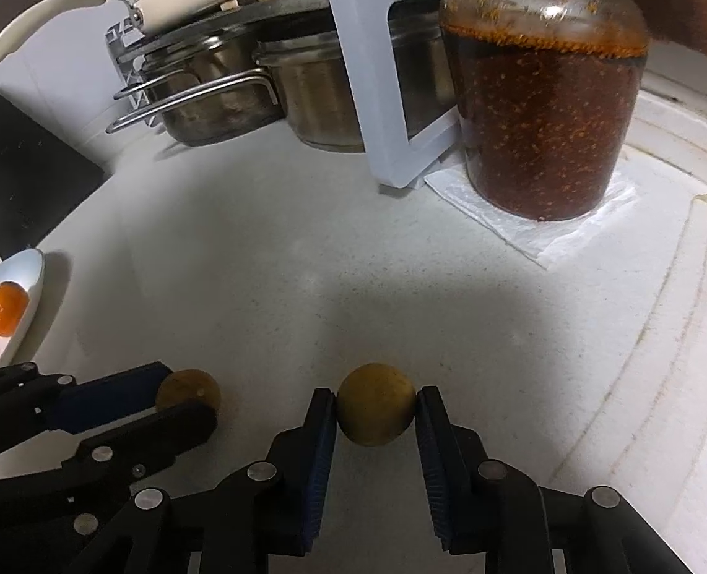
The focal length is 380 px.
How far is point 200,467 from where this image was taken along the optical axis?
0.454 feet

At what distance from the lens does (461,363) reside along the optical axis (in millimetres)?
147

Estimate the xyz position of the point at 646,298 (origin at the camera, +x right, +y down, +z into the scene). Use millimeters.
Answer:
(138, 4, 142)

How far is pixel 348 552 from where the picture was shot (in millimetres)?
108

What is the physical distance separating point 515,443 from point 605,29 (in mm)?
165

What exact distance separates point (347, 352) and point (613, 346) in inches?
4.55

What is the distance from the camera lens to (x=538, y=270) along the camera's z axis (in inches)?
6.60

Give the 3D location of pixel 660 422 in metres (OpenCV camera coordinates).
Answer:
(0.119, 0.053, 0.106)

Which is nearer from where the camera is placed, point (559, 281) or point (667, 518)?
point (667, 518)

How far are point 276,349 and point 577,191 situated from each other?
0.546 ft

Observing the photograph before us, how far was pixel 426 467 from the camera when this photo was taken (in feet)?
0.310

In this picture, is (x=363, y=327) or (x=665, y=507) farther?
(x=363, y=327)

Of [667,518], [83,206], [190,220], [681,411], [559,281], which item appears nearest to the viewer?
[667,518]

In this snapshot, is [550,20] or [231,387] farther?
[231,387]

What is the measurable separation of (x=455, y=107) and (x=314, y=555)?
260 mm

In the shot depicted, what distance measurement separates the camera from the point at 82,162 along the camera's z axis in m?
0.347

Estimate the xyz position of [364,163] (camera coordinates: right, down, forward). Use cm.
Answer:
(0.7, -8.7, 25.8)

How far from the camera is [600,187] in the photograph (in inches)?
6.51

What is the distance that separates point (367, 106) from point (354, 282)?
87 millimetres

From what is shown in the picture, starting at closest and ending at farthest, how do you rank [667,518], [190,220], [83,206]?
[667,518] < [190,220] < [83,206]

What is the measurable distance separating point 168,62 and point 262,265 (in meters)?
0.251

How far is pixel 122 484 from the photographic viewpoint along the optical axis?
0.086 metres

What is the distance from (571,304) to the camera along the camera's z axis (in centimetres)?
15.1
